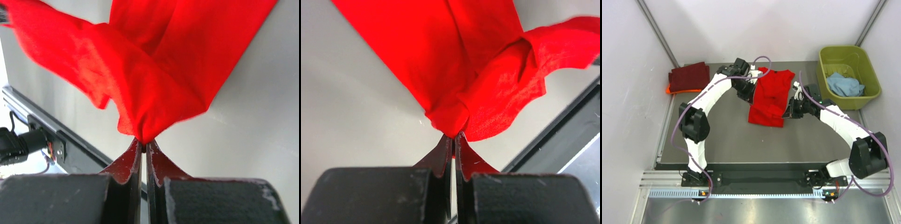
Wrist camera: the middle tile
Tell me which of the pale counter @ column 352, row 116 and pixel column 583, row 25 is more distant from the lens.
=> pale counter @ column 352, row 116
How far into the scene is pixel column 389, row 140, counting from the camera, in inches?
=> 11.4
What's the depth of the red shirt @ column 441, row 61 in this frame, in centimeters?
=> 26.4
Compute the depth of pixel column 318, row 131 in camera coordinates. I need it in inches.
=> 9.8
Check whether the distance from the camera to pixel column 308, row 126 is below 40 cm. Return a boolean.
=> true
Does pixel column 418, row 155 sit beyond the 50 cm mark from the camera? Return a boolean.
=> false
